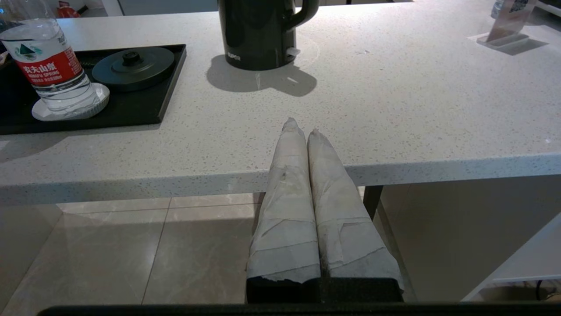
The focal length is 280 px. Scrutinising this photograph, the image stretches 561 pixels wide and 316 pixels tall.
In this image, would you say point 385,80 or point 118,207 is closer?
point 385,80

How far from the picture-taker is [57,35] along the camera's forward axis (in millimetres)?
326

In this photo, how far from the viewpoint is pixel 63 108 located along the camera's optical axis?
1.206 ft

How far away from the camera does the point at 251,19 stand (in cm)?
41.5

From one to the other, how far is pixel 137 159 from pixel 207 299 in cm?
82.7

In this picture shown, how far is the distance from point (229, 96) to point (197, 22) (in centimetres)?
32.0

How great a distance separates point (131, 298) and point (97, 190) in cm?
86.6

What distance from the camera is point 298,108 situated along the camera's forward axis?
1.269 ft

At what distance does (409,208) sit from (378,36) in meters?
0.605

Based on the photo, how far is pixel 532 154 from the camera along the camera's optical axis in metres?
0.314

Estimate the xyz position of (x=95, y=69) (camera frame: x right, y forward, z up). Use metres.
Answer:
(-0.307, 0.457, 0.145)

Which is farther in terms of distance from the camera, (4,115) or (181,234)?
(181,234)

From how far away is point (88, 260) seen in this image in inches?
42.19

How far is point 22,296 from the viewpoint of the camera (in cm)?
99.0

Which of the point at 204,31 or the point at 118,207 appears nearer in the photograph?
the point at 204,31

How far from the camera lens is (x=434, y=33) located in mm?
541

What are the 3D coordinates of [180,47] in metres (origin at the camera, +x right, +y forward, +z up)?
(-0.189, 0.522, 0.207)
